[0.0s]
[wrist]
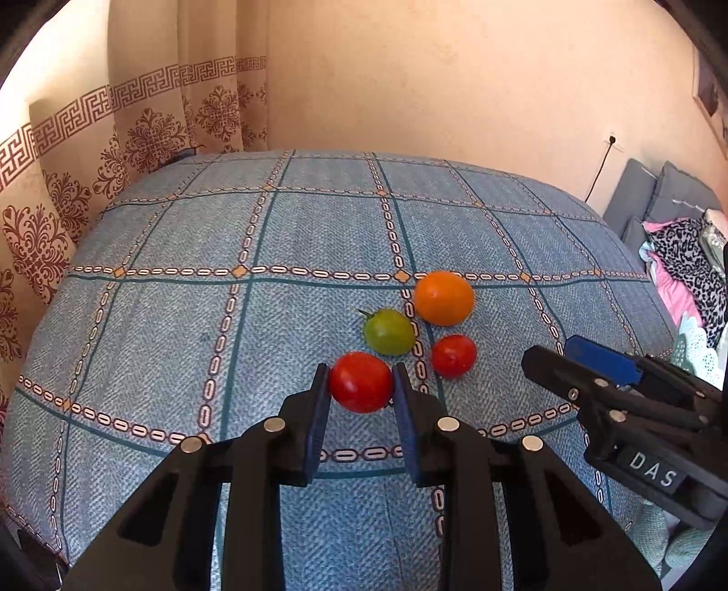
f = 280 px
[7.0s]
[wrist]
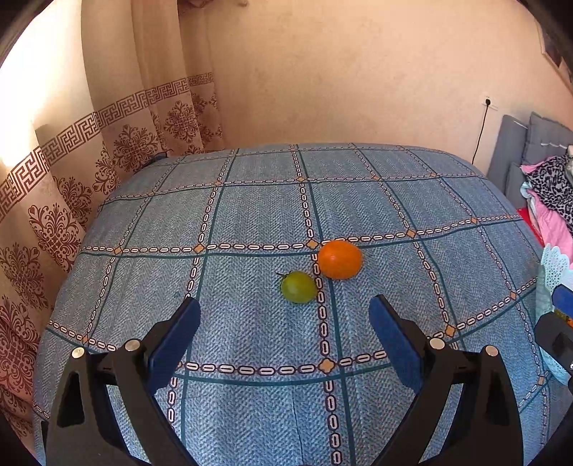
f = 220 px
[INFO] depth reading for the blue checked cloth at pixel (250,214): 275 mm.
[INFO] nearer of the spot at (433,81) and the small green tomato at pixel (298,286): The small green tomato at pixel (298,286).
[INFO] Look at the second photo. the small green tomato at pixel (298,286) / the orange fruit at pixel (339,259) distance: 44 mm.
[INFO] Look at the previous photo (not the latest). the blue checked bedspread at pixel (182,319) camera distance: 170 mm.
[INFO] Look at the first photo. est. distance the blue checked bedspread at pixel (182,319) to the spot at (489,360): 219 mm.
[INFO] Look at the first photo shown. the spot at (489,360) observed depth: 177 mm.
